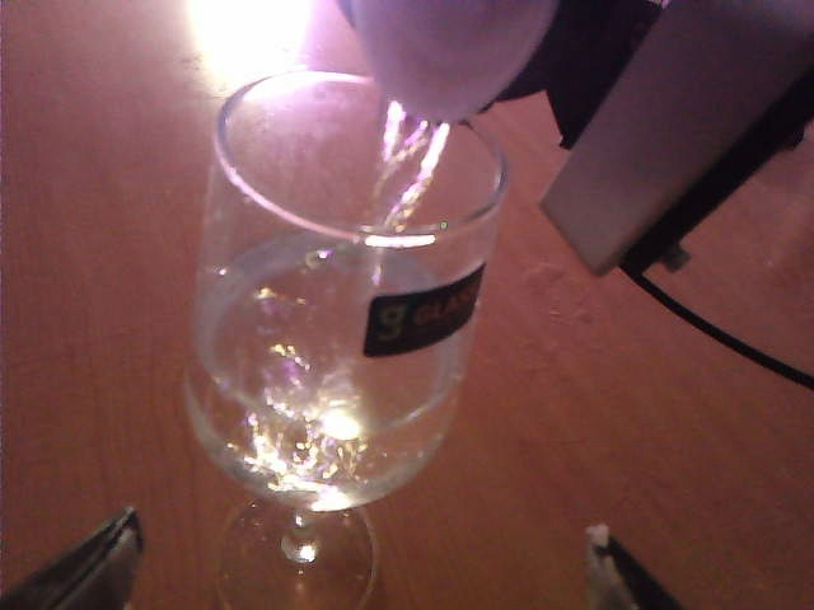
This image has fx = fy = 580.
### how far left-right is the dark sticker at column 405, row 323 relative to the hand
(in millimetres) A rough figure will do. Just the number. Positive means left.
-7

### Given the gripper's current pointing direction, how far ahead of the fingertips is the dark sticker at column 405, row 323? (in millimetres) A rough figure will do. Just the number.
28

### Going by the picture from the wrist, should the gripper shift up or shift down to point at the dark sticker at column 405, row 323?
up

